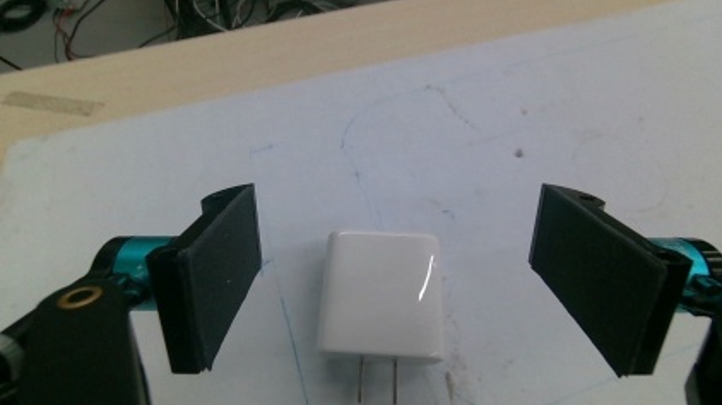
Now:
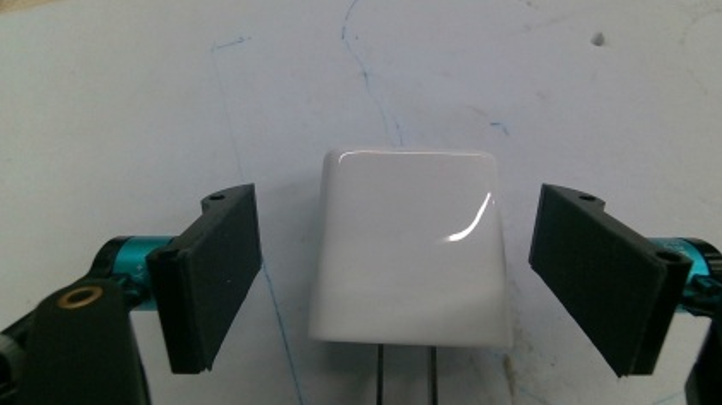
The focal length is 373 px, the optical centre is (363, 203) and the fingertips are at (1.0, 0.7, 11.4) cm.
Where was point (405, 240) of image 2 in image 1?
[378, 290]
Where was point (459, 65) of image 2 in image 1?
[422, 169]
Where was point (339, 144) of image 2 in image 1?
[338, 224]
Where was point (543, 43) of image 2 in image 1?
[480, 154]
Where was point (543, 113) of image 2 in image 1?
[479, 204]
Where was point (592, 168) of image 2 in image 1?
[511, 244]
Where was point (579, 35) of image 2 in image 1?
[505, 149]
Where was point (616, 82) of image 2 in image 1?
[530, 184]
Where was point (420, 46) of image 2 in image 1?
[395, 155]
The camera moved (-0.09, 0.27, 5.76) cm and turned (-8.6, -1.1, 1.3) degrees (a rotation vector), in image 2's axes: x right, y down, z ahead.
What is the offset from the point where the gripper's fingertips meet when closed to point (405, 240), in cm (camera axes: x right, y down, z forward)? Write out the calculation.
Same point in image 1: (378, 290)
Lens distortion: small
Corrected for the turn = (378, 290) rotated by (8.6, 1.1, -1.3) degrees = (386, 232)
Parallax in x = 386 - 405 = -19 px
Pixels from centre = 386 - 363 = 23 px
Depth = (focal length * move right - pixels from centre * move ahead) / parallax = (373 * (-0.09) - 23 * 5.76) / (-19) = (-33.57 - 132.48) / (-19) = -166.05 / (-19) = 8.7 cm
Right of the camera = (x - centre x) * depth / focal length = (405 - 363) * 8.7 / 373 = 1.0 cm
Down from the camera = (y - centre y) * depth / focal length = (240 - 203) * 8.7 / 373 = 0.9 cm
Offset = (right, down, depth) - fingertips = (1.0, 0.9, 8.7) - (1.0, 0.7, 11.4) = (0.0, 0.2, -2.7) cm
Would closing now pinch that exact spot? maybe
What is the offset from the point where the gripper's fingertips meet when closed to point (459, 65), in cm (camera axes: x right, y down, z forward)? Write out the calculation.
Same point in image 1: (422, 169)
Lens distortion: small
Corrected for the turn = (422, 169) rotated by (8.6, 1.1, -1.3) degrees = (430, 110)
Parallax in y = 110 - 65 = 45 px
Pixels from centre = 110 - 203 = -93 px
Depth = (focal length * move down - pixels from centre * move ahead) / parallax = (373 * 0.27 - (-93) * 5.76) / 45 = (100.71 - (-535.68)) / 45 = 636.39 / 45 = 14.1 cm
Right of the camera = (x - centre x) * depth / focal length = (459 - 363) * 14.1 / 373 = 3.6 cm
Down from the camera = (y - centre y) * depth / focal length = (65 - 203) * 14.1 / 373 = -5.2 cm
Offset = (right, down, depth) - fingertips = (3.6, -5.2, 14.1) - (1.0, 0.7, 11.4) = (2.6, -5.9, 2.7) cm
Would closing now pinch that exact spot? no
